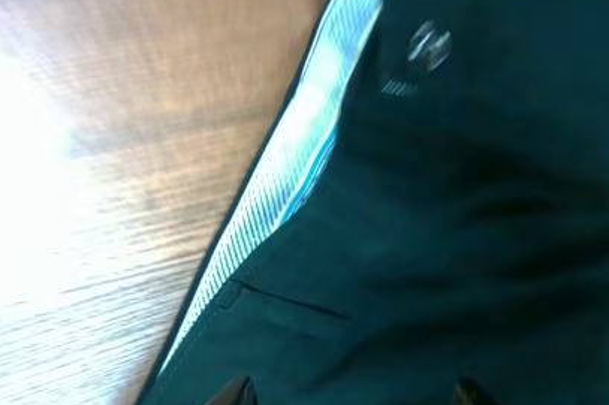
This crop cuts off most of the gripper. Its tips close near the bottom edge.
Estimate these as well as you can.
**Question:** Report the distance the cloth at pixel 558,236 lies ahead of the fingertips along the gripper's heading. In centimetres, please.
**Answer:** That'd be 12.8 cm.

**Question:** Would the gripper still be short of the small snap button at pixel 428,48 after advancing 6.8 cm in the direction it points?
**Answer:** Yes

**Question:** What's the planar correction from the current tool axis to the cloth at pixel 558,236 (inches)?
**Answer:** The alignment correction needed for the cloth at pixel 558,236 in the gripper's frame is 3.6 in right and 1.2 in down.

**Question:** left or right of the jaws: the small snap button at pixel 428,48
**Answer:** I'd say right.

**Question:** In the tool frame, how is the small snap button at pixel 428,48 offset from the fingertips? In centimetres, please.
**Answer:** Shift 2.9 cm right, 5.1 cm up and 13.6 cm forward.

